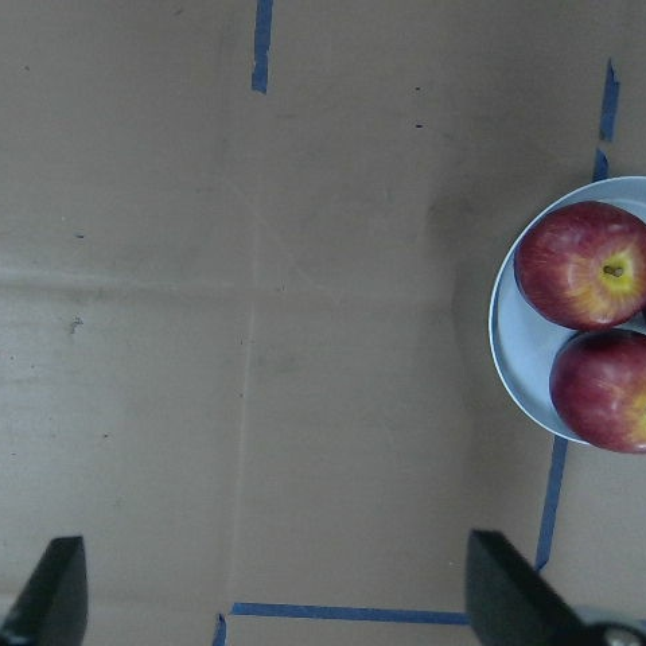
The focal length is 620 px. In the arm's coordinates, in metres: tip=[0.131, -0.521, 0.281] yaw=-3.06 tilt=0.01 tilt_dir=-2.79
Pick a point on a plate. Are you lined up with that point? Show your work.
Plate: at (526, 342)
Going straight down, the gripper lands at: (241, 369)
Error right in the picture ≈ 0.201 m
Error up in the picture ≈ 0.016 m
Picture right, in the arm's axes = (cos(yaw), sin(yaw)) = (cos(-3.06), sin(-3.06)) = (-0.997, -0.082)
Picture up, in the arm's axes = (-sin(yaw), cos(yaw)) = (0.082, -0.997)
Move = error right · picture right + error up · picture up = 0.201 · (-0.997, -0.082) + 0.016 · (0.082, -0.997) = (-0.199, -0.032) m
New position = tip + move = (0.131, -0.521) + (-0.199, -0.032) = (-0.068, -0.553) m
Length of the move = √((-0.199)² + (-0.032)²) = 0.202 m
Lined up (within 0.02 m)? 0.202 ≥ 0.02, so no
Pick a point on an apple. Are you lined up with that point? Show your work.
Apple: at (583, 263)
Going straight down, the gripper lands at: (241, 369)
Error right in the picture ≈ 0.199 m
Error up in the picture ≈ 0.071 m
Picture right, in the arm's axes = (cos(yaw), sin(yaw)) = (cos(-3.06), sin(-3.06)) = (-0.997, -0.082)
Picture up, in the arm's axes = (-sin(yaw), cos(yaw)) = (0.082, -0.997)
Move = error right · picture right + error up · picture up = 0.199 · (-0.997, -0.082) + 0.071 · (0.082, -0.997) = (-0.193, -0.087) m
New position = tip + move = (0.131, -0.521) + (-0.193, -0.087) = (-0.062, -0.608) m
Length of the move = √((-0.193)² + (-0.087)²) = 0.212 m
Lined up (within 0.02 m)? 0.212 ≥ 0.02, so no
